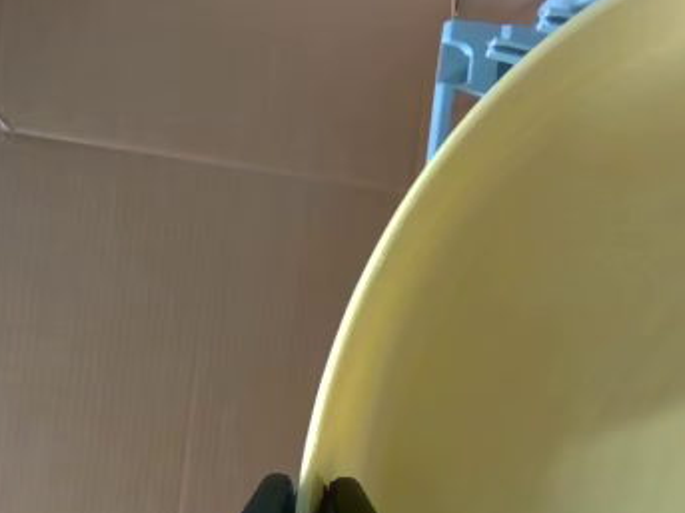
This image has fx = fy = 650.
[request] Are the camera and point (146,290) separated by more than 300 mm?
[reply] Yes
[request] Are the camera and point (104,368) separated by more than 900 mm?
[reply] No
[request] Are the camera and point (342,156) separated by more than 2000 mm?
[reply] No
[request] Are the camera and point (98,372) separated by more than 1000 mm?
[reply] No
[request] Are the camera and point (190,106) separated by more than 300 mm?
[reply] Yes
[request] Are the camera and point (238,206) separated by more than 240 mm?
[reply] Yes
